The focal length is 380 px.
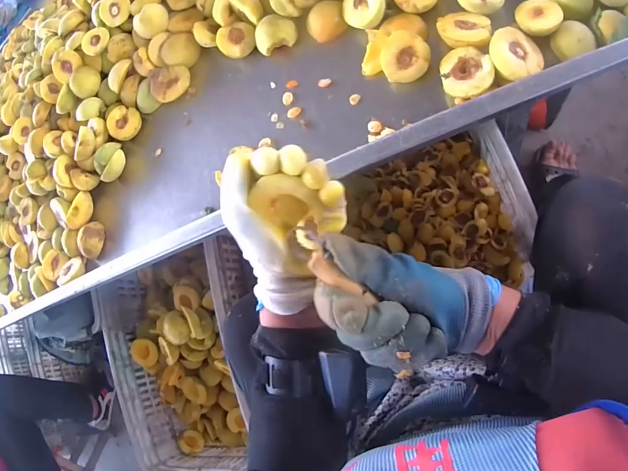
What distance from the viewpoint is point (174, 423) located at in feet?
2.598

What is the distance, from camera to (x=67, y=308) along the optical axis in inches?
29.16

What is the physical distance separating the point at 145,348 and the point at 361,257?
653 mm

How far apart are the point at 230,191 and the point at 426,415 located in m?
0.265

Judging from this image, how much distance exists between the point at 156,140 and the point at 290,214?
347mm

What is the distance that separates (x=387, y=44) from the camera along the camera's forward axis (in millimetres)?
369

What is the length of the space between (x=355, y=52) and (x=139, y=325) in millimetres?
719

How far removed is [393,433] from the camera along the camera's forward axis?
0.332m

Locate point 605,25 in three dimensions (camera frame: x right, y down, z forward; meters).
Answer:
(0.322, -0.223, 0.283)

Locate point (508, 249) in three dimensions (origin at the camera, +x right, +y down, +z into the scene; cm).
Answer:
(32.1, 2.8, 57.8)

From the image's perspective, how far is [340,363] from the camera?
299mm

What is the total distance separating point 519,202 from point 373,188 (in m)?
0.260

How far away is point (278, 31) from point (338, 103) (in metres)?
0.135

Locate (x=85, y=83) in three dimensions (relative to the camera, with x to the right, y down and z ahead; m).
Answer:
(-0.409, -0.257, 0.553)

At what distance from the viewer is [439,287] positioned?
0.260m

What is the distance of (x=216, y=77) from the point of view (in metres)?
0.519

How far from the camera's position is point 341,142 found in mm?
421

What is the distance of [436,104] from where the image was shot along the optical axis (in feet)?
1.268
